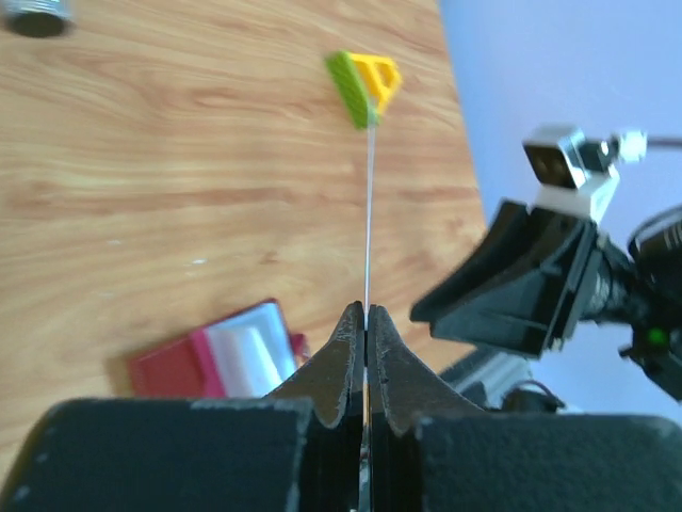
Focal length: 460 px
Question: how much farther is the point at column 313, row 254 compared to the point at column 230, row 447
Measure in millimeters.
Answer: Roughly 470 millimeters

Question: The point at column 502, row 268 and the point at column 290, row 230: how much farther off is the second one in millimeters?
Answer: Roughly 147 millimeters

Question: depth of the point at column 471, row 336
Measure in millimeters.
Answer: Roughly 299 millimeters

Question: Can you tell how far the point at column 322, row 258 is from the camera in millimeters?
Answer: Roughly 512 millimeters

Question: Does the gap between the lens and the point at column 503, row 190 exceed 2000 millimeters?
Answer: No

